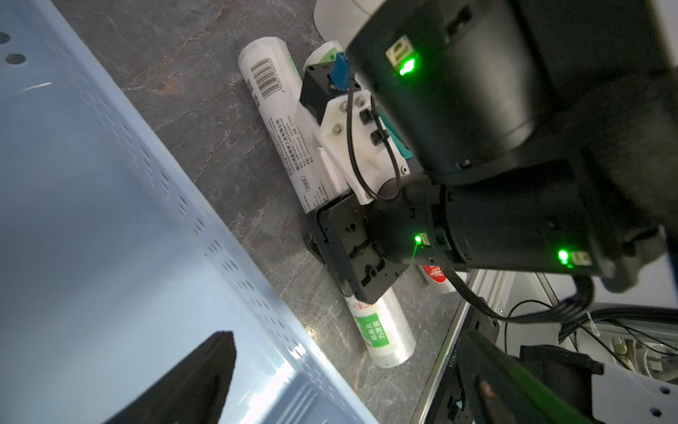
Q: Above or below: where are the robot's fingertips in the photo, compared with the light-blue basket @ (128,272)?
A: In the photo, the robot's fingertips are below the light-blue basket @ (128,272).
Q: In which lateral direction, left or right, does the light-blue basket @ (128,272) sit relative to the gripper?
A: My answer: left.
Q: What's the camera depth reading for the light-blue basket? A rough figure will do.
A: 0.16 m from the camera.
